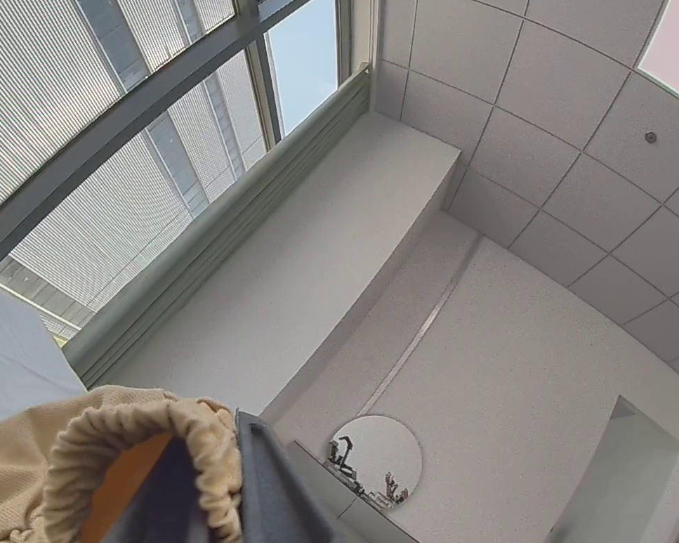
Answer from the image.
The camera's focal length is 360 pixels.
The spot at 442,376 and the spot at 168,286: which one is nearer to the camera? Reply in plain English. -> The spot at 168,286 is closest.
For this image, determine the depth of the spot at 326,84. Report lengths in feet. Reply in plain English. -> Roughly 8.2 feet from the viewpoint.
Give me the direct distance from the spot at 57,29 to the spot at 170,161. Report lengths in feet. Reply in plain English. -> That's roughly 2.6 feet.
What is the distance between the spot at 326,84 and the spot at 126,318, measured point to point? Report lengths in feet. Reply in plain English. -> That's roughly 6.9 feet.
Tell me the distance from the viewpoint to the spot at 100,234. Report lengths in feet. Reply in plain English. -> 4.4 feet, roughly.
